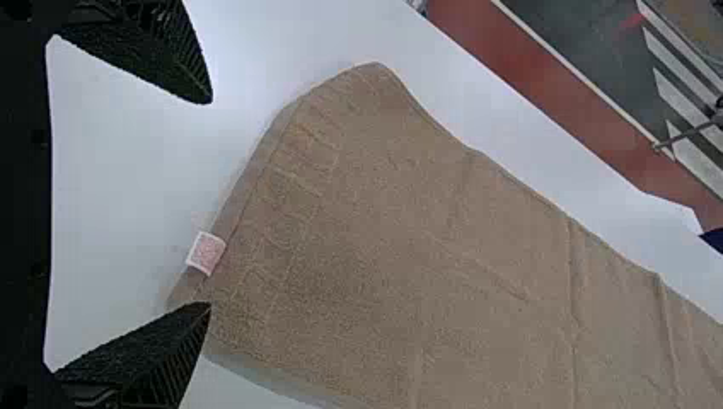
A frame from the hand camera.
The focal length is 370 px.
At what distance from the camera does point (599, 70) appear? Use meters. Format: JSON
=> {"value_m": 3.212}
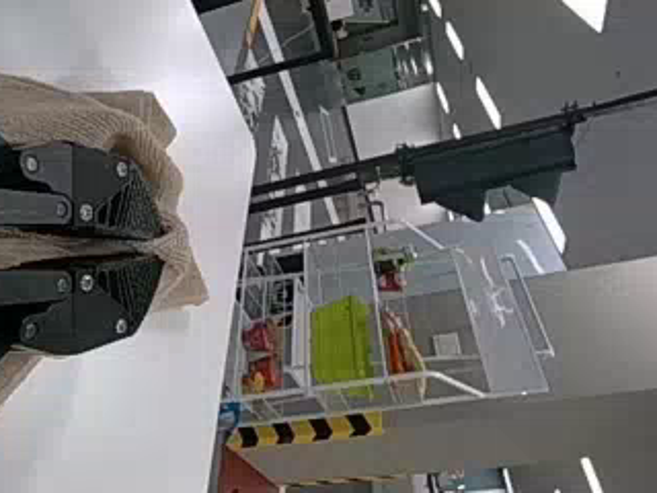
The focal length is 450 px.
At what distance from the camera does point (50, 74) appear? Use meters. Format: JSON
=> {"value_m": 0.370}
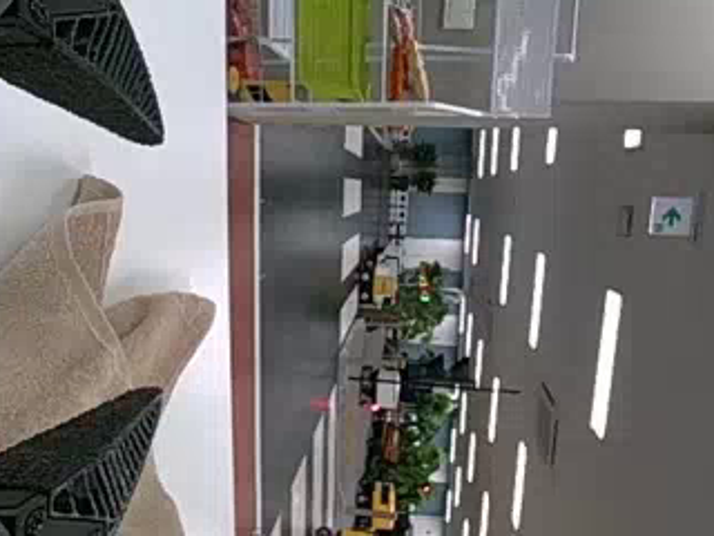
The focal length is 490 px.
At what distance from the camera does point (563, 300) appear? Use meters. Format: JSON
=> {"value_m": 5.445}
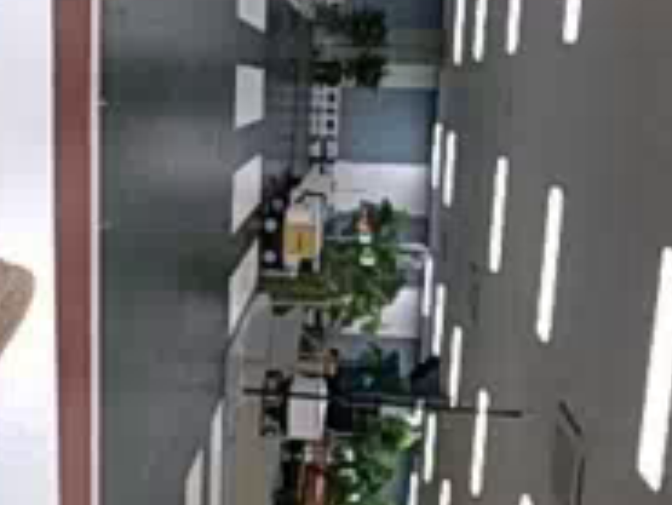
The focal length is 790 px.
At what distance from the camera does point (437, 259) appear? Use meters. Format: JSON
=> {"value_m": 8.835}
